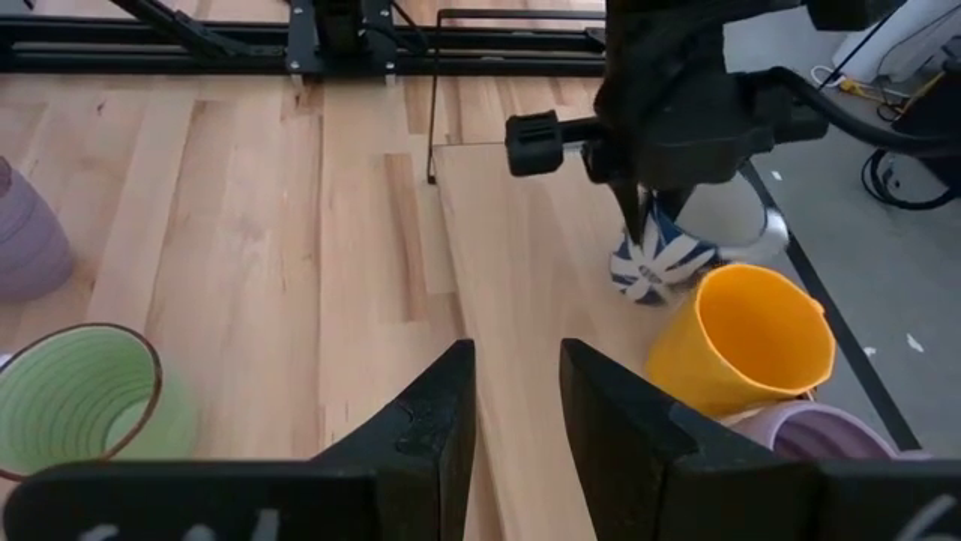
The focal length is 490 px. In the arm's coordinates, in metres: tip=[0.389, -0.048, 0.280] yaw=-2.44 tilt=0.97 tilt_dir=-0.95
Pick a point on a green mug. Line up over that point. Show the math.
Green mug: pixel (95, 404)
Spot straight below the gripper: (442, 530)
Offset right in the picture ≈ -0.237 m
Offset up in the picture ≈ 0.064 m
Picture right, in the arm's axes = (cos(yaw), sin(yaw)) = (cos(-2.44), sin(-2.44)) = (-0.764, -0.645)
Picture up, in the arm's axes = (-sin(yaw), cos(yaw)) = (0.645, -0.764)
Move = offset right × picture right + offset up × picture up = -0.237 × (-0.764, -0.645) + 0.064 × (0.645, -0.764) = (0.222, 0.104) m
Target = tip + move = (0.389, -0.048) + (0.222, 0.104) = (0.611, 0.056) m
Length of the move = √(0.222² + 0.104²) = 0.245 m
Lined up before moving (within 0.02 m)? 0.245 ≥ 0.02, so no
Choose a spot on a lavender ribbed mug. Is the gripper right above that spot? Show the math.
Lavender ribbed mug: pixel (802, 429)
Spot straight below the gripper: (442, 530)
Offset right in the picture ≈ 0.196 m
Offset up in the picture ≈ 0.038 m
Picture right, in the arm's axes = (cos(yaw), sin(yaw)) = (cos(-2.44), sin(-2.44)) = (-0.764, -0.645)
Picture up, in the arm's axes = (-sin(yaw), cos(yaw)) = (0.645, -0.764)
Move = offset right × picture right + offset up × picture up = 0.196 × (-0.764, -0.645) + 0.038 × (0.645, -0.764) = (-0.125, -0.155) m
Target = tip + move = (0.389, -0.048) + (-0.125, -0.155) = (0.264, -0.203) m
Length of the move = √((-0.125)² + (-0.155)²) = 0.199 m
Lined up (within 0.02 m)? 0.199 ≥ 0.02, so no
